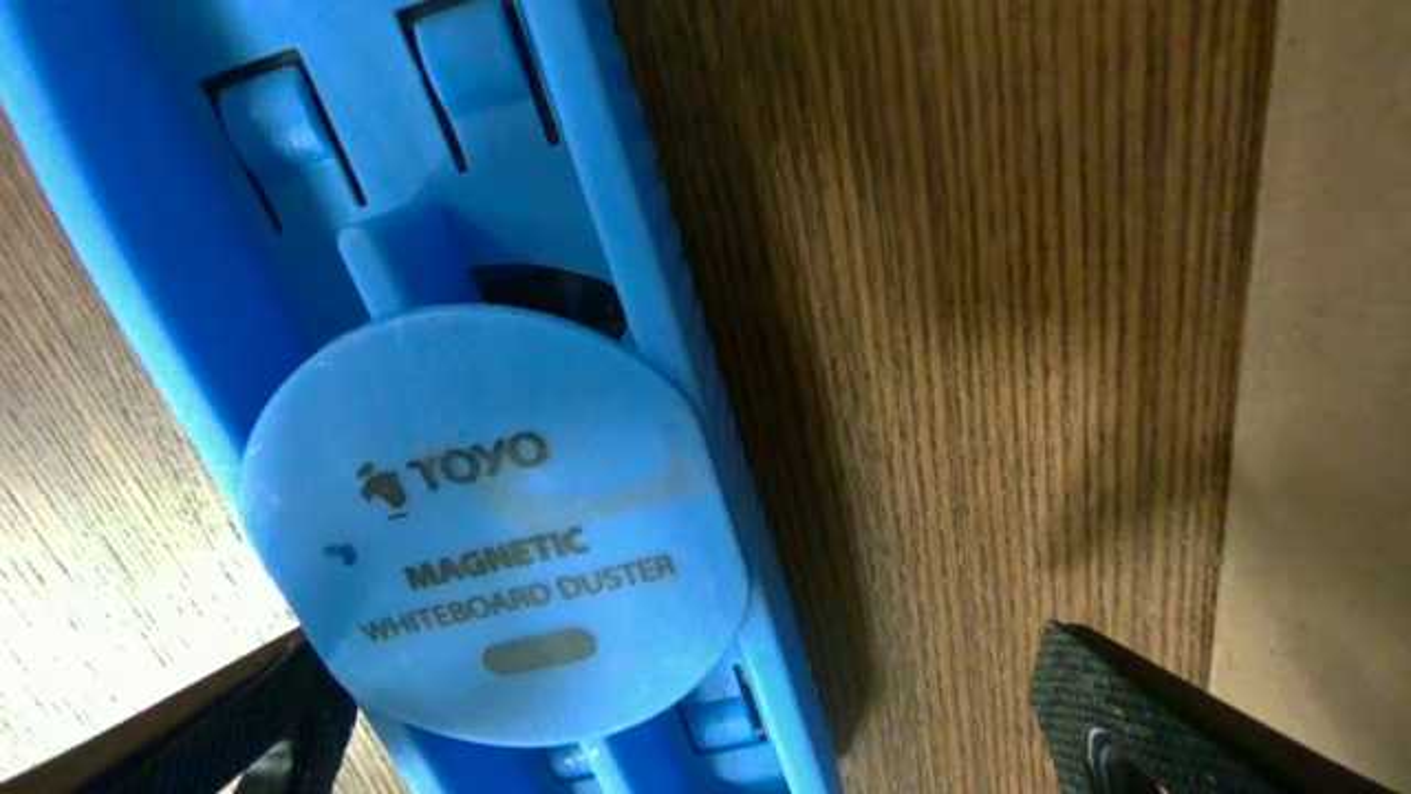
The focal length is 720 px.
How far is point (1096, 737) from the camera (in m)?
0.082
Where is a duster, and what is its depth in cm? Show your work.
Location: (497, 473)
Opposite edges: (205, 462), (699, 313)
Size in the image = sqrt((699 - 205)^2 + (462 - 313)^2) = 516 px
Real size ≈ 5.5 cm
Distance from the camera = focal length * real size / size in the image = 720 * 5.5 / 516 = 7.7 cm
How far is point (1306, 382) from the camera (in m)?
0.091
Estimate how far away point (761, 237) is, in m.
0.090
